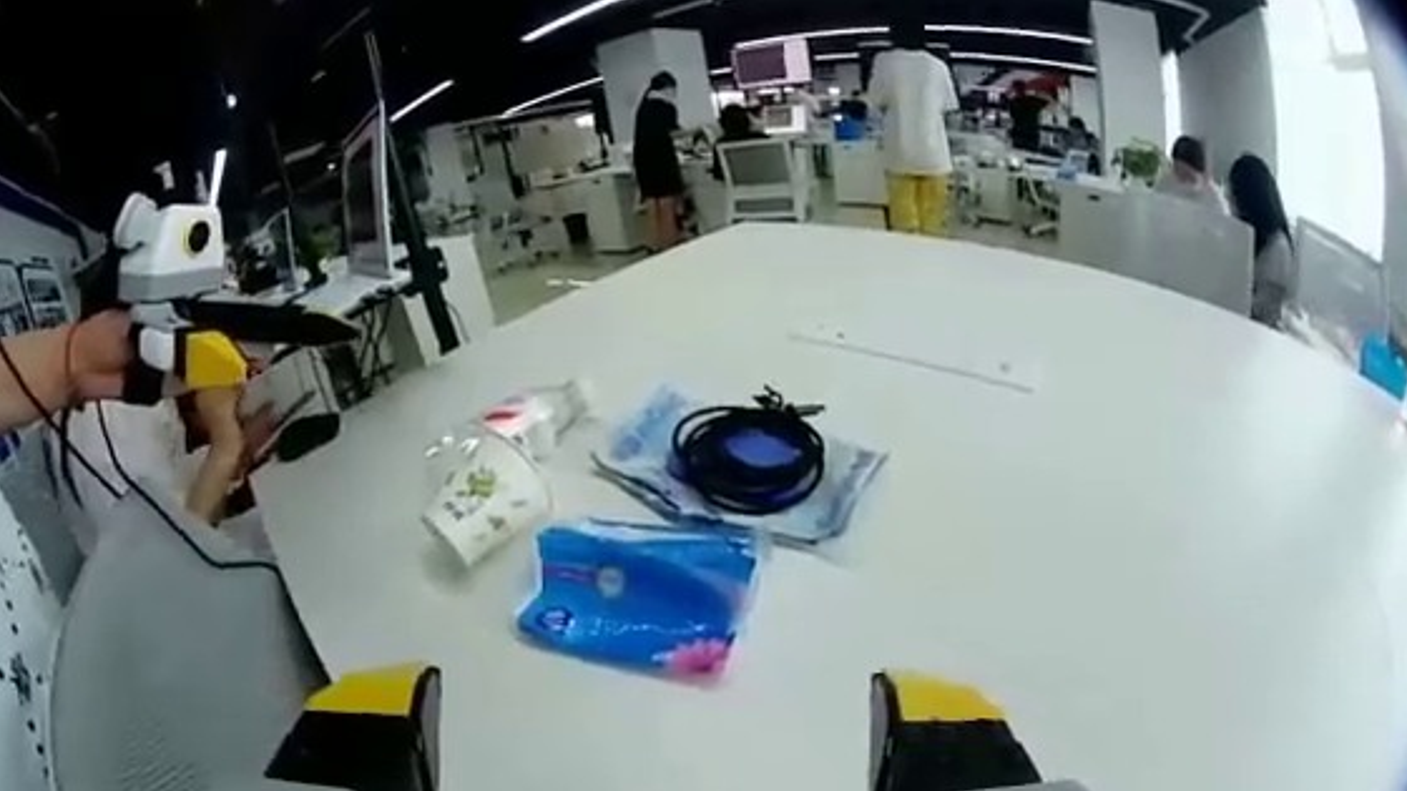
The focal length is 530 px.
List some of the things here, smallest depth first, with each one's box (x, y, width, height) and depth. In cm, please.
- blue tissue pack: [518, 520, 246, 158]; 29.5 cm
- white paper cup: [422, 429, 128, 139]; 35.4 cm
- coiled black cable: [671, 387, 156, 128]; 39.6 cm
- clear plastic bottle: [477, 379, 116, 81]; 44.5 cm
- computer monitor: [342, 103, 52, 176]; 62.7 cm
- computer monitor: [731, 40, 81, 48]; 278.0 cm
- gray office chair: [716, 138, 93, 85]; 279.5 cm
- computer monitor: [761, 103, 46, 33]; 308.6 cm

